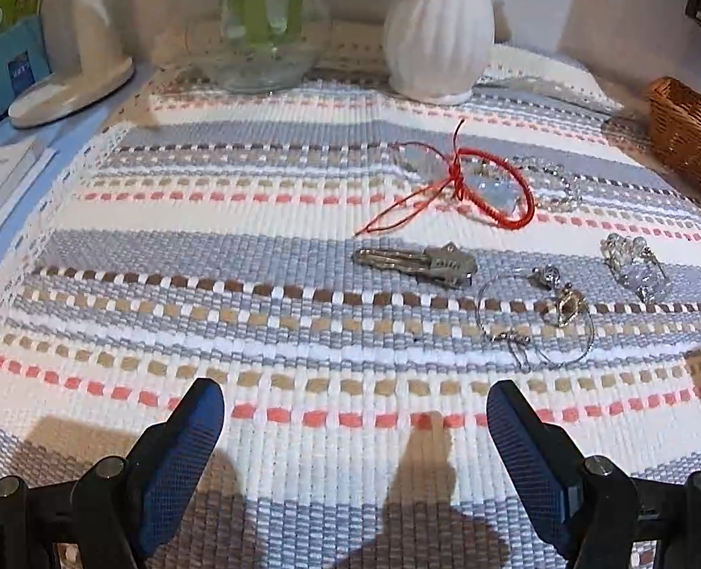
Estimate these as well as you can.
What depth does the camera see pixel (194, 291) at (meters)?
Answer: 0.172 meters or so.
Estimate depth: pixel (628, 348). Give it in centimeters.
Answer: 16.4 centimeters from the camera.
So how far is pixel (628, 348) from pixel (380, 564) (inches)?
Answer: ~6.0 inches
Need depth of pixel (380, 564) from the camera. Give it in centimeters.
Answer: Around 10.6 centimeters.
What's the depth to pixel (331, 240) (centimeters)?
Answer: Around 20.1 centimeters.
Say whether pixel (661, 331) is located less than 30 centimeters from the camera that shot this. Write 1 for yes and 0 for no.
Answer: 1
